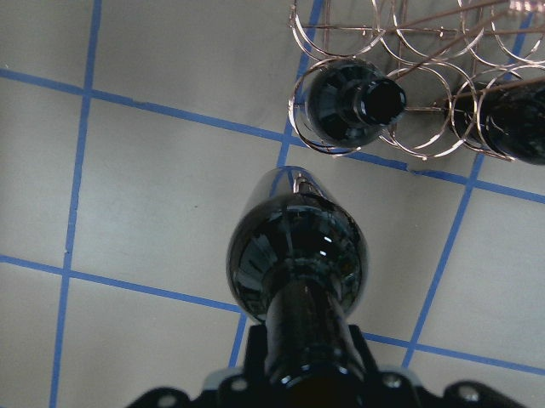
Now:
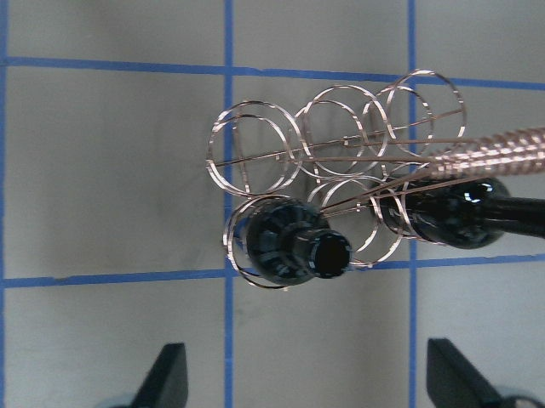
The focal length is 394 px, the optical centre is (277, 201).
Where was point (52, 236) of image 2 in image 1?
[137, 61]
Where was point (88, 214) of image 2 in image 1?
[172, 48]
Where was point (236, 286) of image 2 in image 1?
[290, 153]
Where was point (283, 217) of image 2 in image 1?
[350, 74]
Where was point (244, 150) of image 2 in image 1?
[332, 16]
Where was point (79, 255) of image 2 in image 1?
[158, 85]
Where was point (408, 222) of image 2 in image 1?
[479, 127]
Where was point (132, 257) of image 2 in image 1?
[203, 99]
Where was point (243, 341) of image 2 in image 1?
hidden
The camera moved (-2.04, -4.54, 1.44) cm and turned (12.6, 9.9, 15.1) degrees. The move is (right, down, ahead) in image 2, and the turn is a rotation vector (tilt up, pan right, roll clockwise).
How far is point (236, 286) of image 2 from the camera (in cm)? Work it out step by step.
In image 1: (290, 153)
Lens distortion: small
With the camera's turn undone = (290, 153) rotated by (-12.6, -9.9, -15.1) degrees = (220, 246)
Shift in y = 246 − 286 = -40 px
Pixels from centre = 246 − 201 = 45 px
Depth = (focal length × move down − pixels from centre × move ahead) ÷ shift = (394 × (-4.54) − 45 × 1.44) ÷ (-40) = (-1788.76 − 64.8) ÷ (-40) = -1853.56 ÷ (-40) = 46.3 cm
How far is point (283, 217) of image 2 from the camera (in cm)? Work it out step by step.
In image 1: (350, 74)
Lens distortion: small
With the camera's turn undone = (350, 74) rotated by (-12.6, -9.9, -15.1) degrees = (257, 160)
Shift in y = 160 − 217 = -57 px
Pixels from centre = 160 − 201 = -41 px
Depth = (focal length × move down − pixels from centre × move ahead) ÷ shift = (394 × (-4.54) − (-41) × 1.44) ÷ (-57) = (-1788.76 − (-59.04)) ÷ (-57) = -1729.72 ÷ (-57) = 30.3 cm
